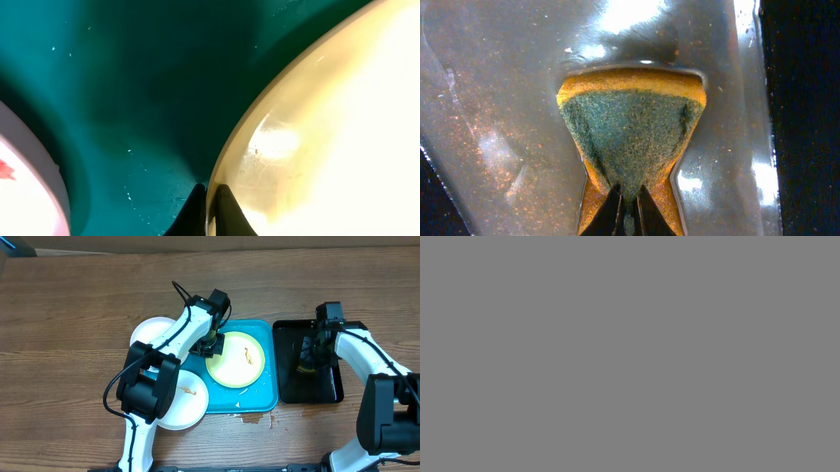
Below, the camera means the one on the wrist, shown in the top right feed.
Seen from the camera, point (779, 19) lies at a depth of 3.0 in.
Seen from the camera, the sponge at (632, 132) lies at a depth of 3.5 in.
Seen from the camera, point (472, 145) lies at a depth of 4.2 in.
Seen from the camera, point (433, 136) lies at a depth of 4.1 in.
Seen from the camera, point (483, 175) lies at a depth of 4.4 in.
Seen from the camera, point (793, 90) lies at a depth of 3.2 in.
